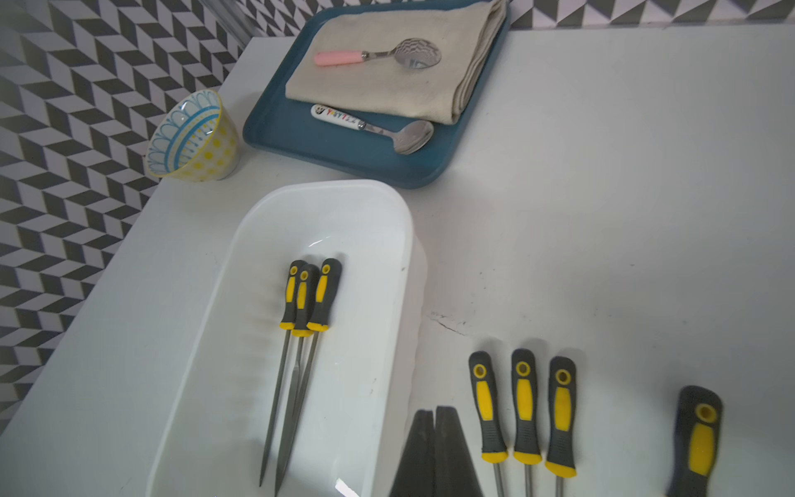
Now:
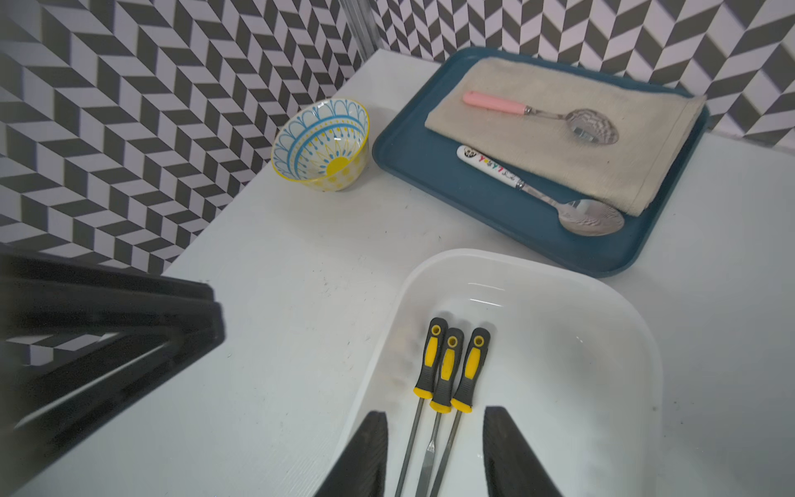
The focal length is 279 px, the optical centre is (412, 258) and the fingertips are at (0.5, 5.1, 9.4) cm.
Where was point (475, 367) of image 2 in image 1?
[323, 291]
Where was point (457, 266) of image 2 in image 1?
[289, 205]
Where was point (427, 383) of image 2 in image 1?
[290, 316]
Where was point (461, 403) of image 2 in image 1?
[316, 324]
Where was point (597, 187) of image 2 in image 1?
[415, 107]
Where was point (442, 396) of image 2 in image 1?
[300, 323]
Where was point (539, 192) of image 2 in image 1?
[378, 128]
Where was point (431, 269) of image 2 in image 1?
[265, 212]
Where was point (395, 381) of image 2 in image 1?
[262, 321]
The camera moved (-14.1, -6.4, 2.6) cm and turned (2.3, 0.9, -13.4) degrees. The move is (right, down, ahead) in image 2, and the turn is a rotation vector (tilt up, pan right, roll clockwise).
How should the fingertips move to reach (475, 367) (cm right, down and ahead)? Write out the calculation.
Same point in image 1: (323, 291)
Lens distortion: small
Without the rotation = (323, 291) rotated by (-2.3, -0.9, 13.4) degrees = (311, 280)
Shift in x = 311 − 475 = -164 px
Pixels from centre = 311 − 412 = -101 px
Depth = (focal length × move right − pixels from centre × move ahead) ÷ shift = (279 × (-14.1) − (-101) × 2.6) ÷ (-164) = (-3933.9 − (-262.6)) ÷ (-164) = -3671.3 ÷ (-164) = 22.4 cm
Right of the camera ≈ 5.0 cm
Down from the camera ≈ 8.2 cm
From the fingertips = (right, down, depth) − fingertips = (5.0, 8.2, 22.4) − (0.5, 5.1, 9.4) = (4.5, 3.1, 13.0) cm
If I closed now, would that point be between the fingertips? no
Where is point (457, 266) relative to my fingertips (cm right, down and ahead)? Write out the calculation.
Same point in image 1: (289, 205)
Lens distortion: small
Without the rotation = (289, 205) rotated by (-2.3, -0.9, 13.4) degrees = (299, 189)
Shift in x = 299 − 457 = -158 px
Pixels from centre = 299 − 412 = -113 px
Depth = (focal length × move right − pixels from centre × move ahead) ÷ shift = (279 × (-14.1) − (-113) × 2.6) ÷ (-158) = (-3933.9 − (-293.8)) ÷ (-158) = -3640.1 ÷ (-158) = 23.0 cm
Right of the camera = (x − centre x) × depth ÷ focal length = (457 − 412) × 23.0 ÷ 279 = 3.7 cm
Down from the camera = (y − centre y) × depth ÷ focal length = (266 − 258) × 23.0 ÷ 279 = 0.7 cm
From the fingertips = (right, down, depth) − fingertips = (3.7, 0.7, 23.0) − (0.5, 5.1, 9.4) = (3.2, -4.4, 13.6) cm
If I closed now, would that point be between the fingertips? no
